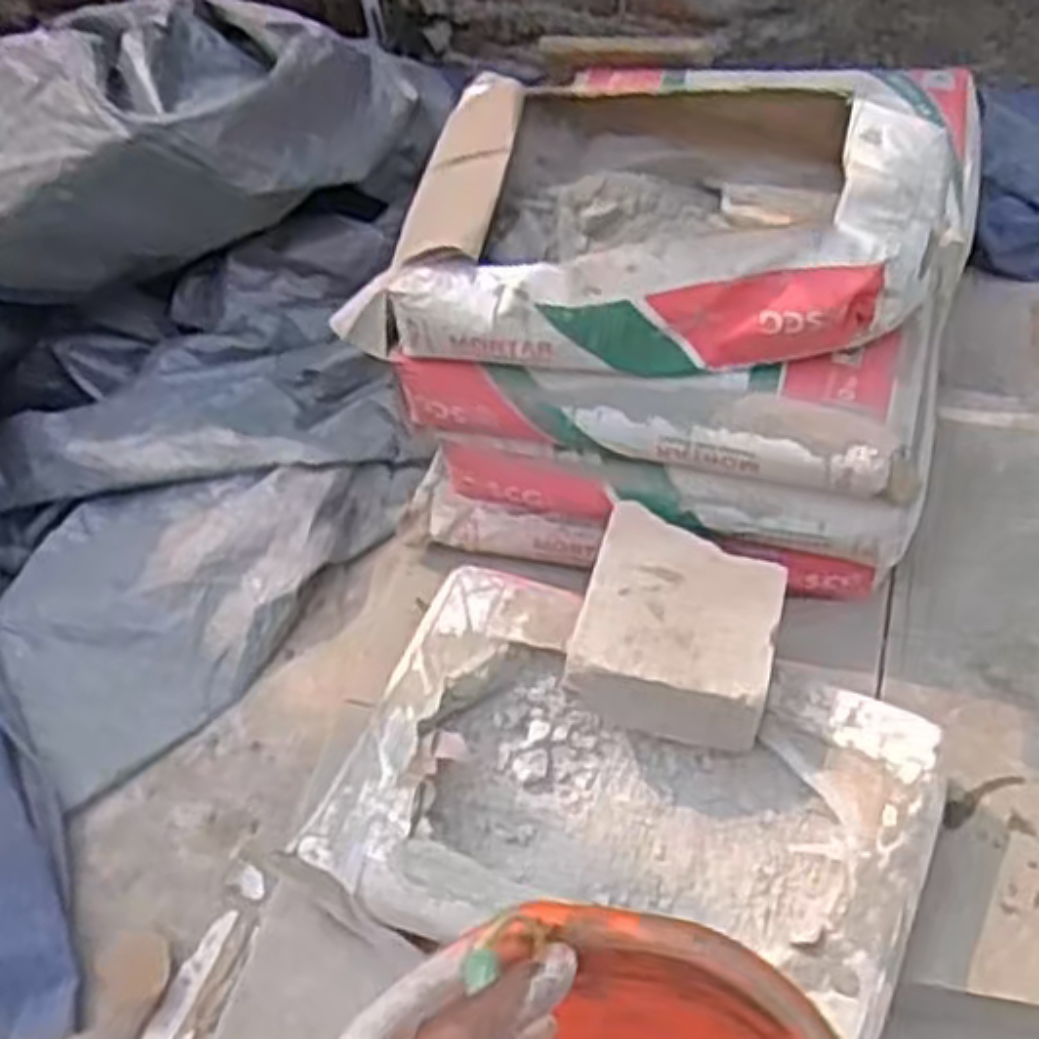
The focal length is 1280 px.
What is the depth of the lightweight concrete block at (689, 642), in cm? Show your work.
Opposite edges: (694, 533), (630, 731)
True size ≈ 21.6 cm
Size in the image = sqrt((694 - 630)^2 + (731 - 533)^2) = 208 px
Depth = focal length * true size / size in the image = 1280 * 21.6 / 208 = 132.9 cm
